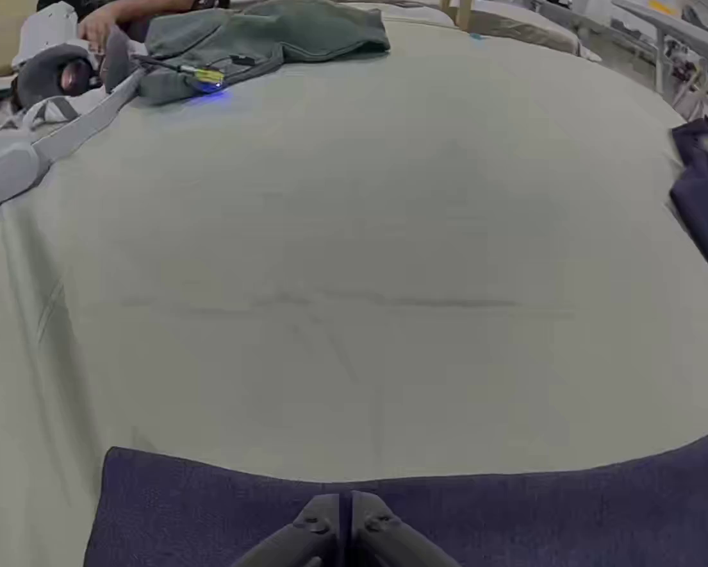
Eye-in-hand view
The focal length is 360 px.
Measured from the camera, the farther of the surface at [138, 359] and the surface at [423, 501] is the surface at [138, 359].
In the depth comparison of the surface at [286, 402] and the surface at [267, 485], the closer one is the surface at [267, 485].
The depth of the surface at [447, 69] is 41.4 cm.
Weighing the surface at [147, 280] against the surface at [346, 467] for camera distance, the nearer is the surface at [346, 467].
The vector from the surface at [147, 280] to the surface at [346, 467] has a length of 13.9 cm.
Measured point to point, the surface at [447, 69] and the surface at [138, 359] are 46.4 cm apart.
The surface at [267, 485] lies at a distance from the surface at [423, 501] of about 5.4 cm.
